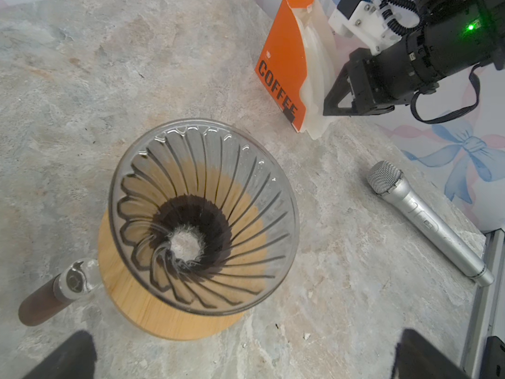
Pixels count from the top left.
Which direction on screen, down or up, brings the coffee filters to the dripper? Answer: Down
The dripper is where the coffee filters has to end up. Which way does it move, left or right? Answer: Left
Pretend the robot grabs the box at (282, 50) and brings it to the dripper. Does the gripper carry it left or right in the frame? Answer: Left
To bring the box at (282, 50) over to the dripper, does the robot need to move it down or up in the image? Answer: Down
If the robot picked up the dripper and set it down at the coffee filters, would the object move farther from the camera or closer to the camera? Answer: Farther
